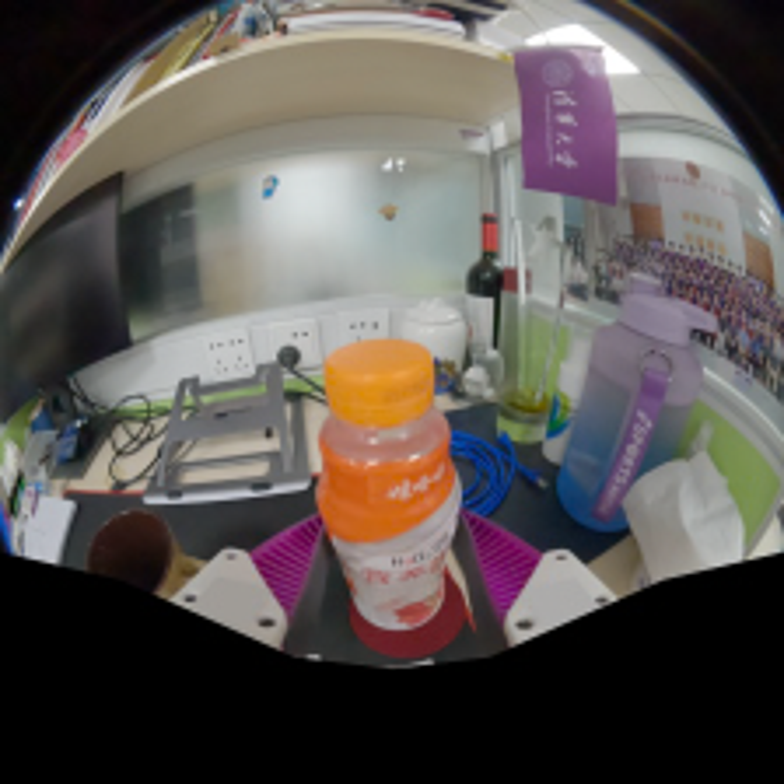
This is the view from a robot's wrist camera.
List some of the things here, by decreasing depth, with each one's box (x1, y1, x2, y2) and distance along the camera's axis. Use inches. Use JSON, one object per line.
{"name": "white power socket", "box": [340, 308, 388, 346], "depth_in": 19.1}
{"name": "white power socket", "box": [270, 318, 322, 371], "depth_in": 18.2}
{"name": "white power socket", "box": [203, 329, 256, 382], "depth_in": 17.5}
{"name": "dark wine bottle", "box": [466, 214, 504, 346], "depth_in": 17.1}
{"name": "white ceramic jar", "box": [402, 298, 469, 392], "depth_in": 16.0}
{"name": "blue coiled cable", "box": [452, 430, 546, 518], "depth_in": 12.8}
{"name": "gray laptop stand", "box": [144, 364, 312, 504], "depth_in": 12.6}
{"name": "purple blue water bottle", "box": [556, 280, 718, 532], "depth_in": 5.6}

